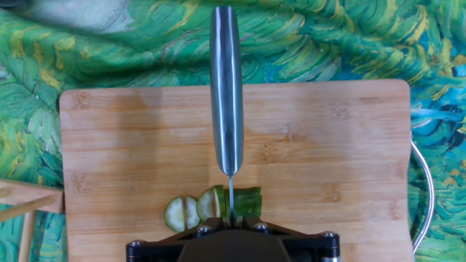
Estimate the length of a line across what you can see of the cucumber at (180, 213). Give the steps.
Physical size: about 3.0 cm
Edge pixels: (164, 217), (195, 211)
Size in the image = sqrt((195 - 164)^2 + (217 - 211)^2) = 32 px
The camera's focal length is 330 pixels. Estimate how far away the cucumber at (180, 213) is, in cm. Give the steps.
Distance from the camera = focal length * physical size / size in the image = 330 * 3.0 / 32 = 30.9 cm
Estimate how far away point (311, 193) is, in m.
0.318
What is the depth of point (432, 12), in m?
0.326
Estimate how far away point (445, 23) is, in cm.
32.6
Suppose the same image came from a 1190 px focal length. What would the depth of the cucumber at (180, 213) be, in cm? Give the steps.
Distance from the camera = focal length * physical size / size in the image = 1190 * 3.0 / 32 = 111.6 cm
